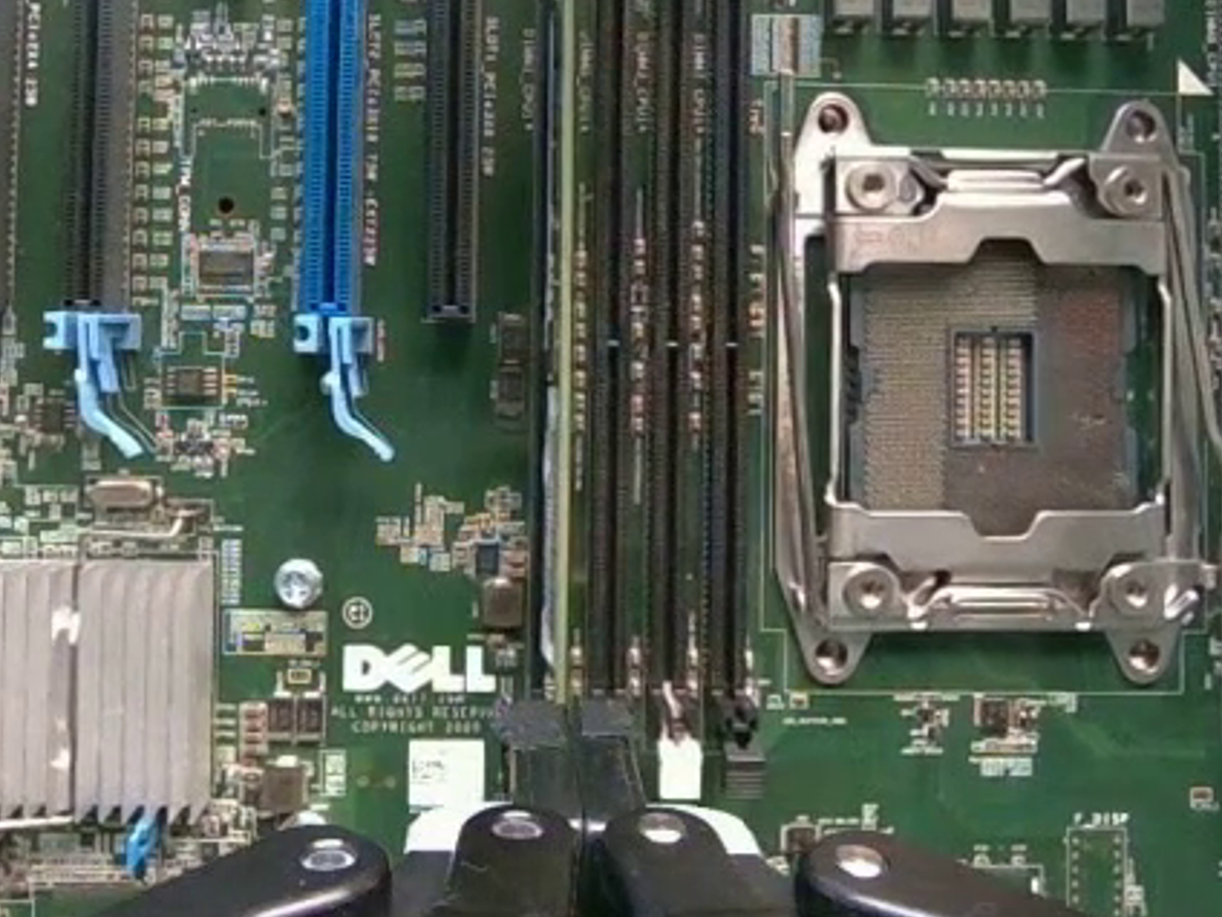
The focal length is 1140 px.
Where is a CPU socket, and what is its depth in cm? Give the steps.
Pixel: (995, 408)
Edges: (995, 154), (995, 630)
Size in the image = 630 - 154 = 476 px
True size: about 8.3 cm
Distance from the camera = focal length * true size / size in the image = 1140 * 8.3 / 476 = 19.9 cm
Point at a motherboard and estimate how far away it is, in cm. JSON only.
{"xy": [445, 168], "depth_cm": 19.5}
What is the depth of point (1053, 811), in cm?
19.9
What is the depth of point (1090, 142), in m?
0.20
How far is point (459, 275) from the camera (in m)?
0.19
